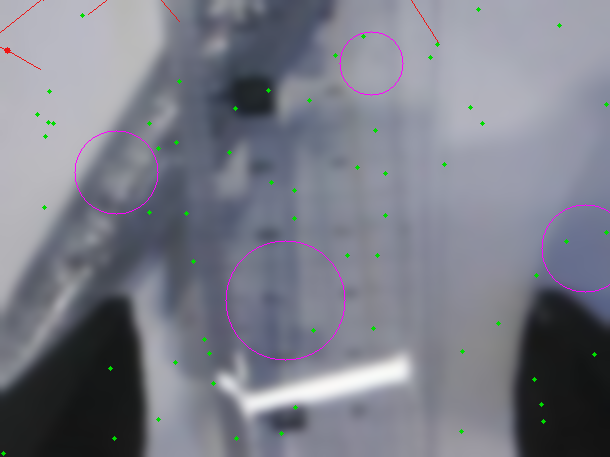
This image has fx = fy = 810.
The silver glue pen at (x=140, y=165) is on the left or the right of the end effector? left
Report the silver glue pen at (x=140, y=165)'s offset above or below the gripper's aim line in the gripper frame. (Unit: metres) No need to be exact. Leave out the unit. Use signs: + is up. 0.02
